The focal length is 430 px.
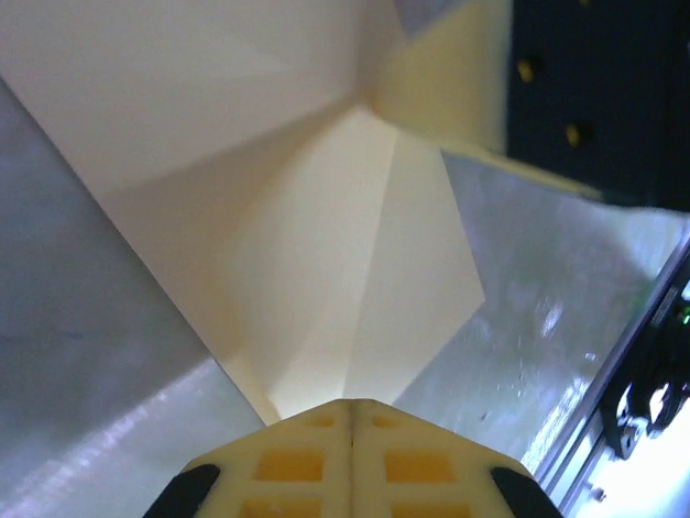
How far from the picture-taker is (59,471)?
93 mm

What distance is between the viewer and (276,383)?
0.124 m

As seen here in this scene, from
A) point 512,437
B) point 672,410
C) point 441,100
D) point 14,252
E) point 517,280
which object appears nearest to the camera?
point 14,252

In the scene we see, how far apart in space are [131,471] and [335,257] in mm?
75

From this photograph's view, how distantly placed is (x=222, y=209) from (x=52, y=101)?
39mm

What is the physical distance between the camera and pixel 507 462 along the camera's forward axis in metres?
0.066

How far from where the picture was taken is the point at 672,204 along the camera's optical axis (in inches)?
3.76

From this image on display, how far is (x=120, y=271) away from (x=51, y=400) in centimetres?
3.0

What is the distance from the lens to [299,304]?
0.124m

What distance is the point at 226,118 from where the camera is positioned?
0.336 ft

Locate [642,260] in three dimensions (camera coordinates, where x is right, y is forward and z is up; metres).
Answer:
(0.202, 0.290, -0.001)

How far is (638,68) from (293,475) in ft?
0.338

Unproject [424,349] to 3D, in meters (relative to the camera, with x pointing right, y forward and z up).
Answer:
(0.030, 0.162, -0.034)

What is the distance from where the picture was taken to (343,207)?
0.420 feet

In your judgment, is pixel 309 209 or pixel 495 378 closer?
pixel 309 209

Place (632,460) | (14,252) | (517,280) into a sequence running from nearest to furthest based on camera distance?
1. (14,252)
2. (517,280)
3. (632,460)

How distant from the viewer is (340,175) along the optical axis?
12.6 cm

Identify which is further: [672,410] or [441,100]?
[672,410]

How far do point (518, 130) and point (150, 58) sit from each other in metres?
0.080

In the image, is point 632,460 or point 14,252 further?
point 632,460

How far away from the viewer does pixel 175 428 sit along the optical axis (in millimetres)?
107

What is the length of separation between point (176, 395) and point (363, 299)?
0.061m

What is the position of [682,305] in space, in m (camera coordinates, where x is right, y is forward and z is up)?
(0.260, 0.328, -0.036)
